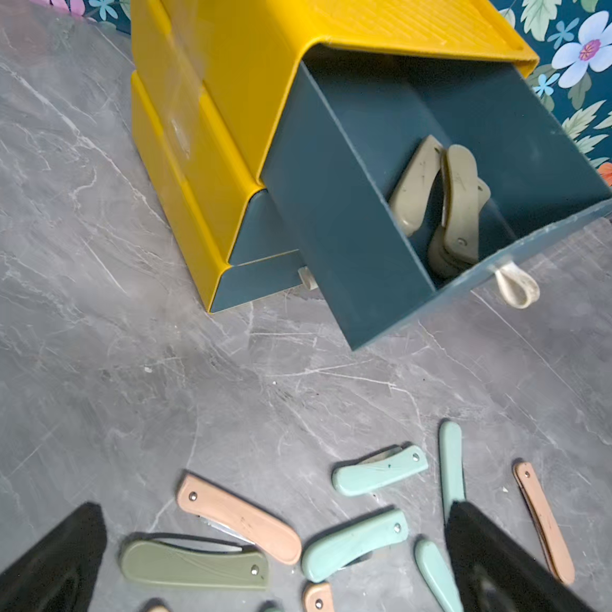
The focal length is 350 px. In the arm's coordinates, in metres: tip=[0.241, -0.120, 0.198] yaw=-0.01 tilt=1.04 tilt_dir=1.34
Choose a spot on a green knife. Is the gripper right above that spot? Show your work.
Green knife: at (157, 562)
Going straight down, the gripper lands at: (188, 532)
Gap right in the picture ~ -0.018 m
Gap up in the picture ~ -0.016 m
Picture right, in the arm's axes = (cos(yaw), sin(yaw)) = (cos(-0.01), sin(-0.01)) = (1.000, -0.010)
Picture up, in the arm's axes = (-sin(yaw), cos(yaw)) = (0.010, 1.000)
Move = gap right * picture right + gap up * picture up = -0.018 * (1.000, -0.010) + (-0.016) * (0.010, 1.000) = (-0.018, -0.016) m
New position = tip + move = (0.241, -0.120) + (-0.018, -0.016) = (0.223, -0.136) m
Distance to move = sqrt((-0.018)**2 + (-0.016)**2) = 0.024 m
Lined up (within 0.02 m)? 0.024 >= 0.02, so no
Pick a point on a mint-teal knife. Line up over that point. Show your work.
Mint-teal knife: at (396, 463)
Going straight down, the gripper lands at: (188, 532)
Gap right in the picture ~ 0.174 m
Gap up in the picture ~ 0.051 m
Picture right, in the arm's axes = (cos(yaw), sin(yaw)) = (cos(-0.01), sin(-0.01)) = (1.000, -0.010)
Picture up, in the arm's axes = (-sin(yaw), cos(yaw)) = (0.010, 1.000)
Move = gap right * picture right + gap up * picture up = 0.174 * (1.000, -0.010) + 0.051 * (0.010, 1.000) = (0.175, 0.049) m
New position = tip + move = (0.241, -0.120) + (0.175, 0.049) = (0.416, -0.071) m
Distance to move = sqrt(0.175**2 + 0.049**2) = 0.182 m
Lined up before the move (within 0.02 m)? 0.182 >= 0.02, so no
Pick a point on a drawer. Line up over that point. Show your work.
Drawer: at (417, 104)
Going straight down, the gripper lands at: (188, 532)
Gap right in the picture ~ 0.114 m
Gap up in the picture ~ 0.267 m
Picture right, in the arm's axes = (cos(yaw), sin(yaw)) = (cos(-0.01), sin(-0.01)) = (1.000, -0.010)
Picture up, in the arm's axes = (-sin(yaw), cos(yaw)) = (0.010, 1.000)
Move = gap right * picture right + gap up * picture up = 0.114 * (1.000, -0.010) + 0.267 * (0.010, 1.000) = (0.117, 0.266) m
New position = tip + move = (0.241, -0.120) + (0.117, 0.266) = (0.358, 0.146) m
Distance to move = sqrt(0.117**2 + 0.266**2) = 0.291 m
Lined up before the move (within 0.02 m)? 0.291 >= 0.02, so no
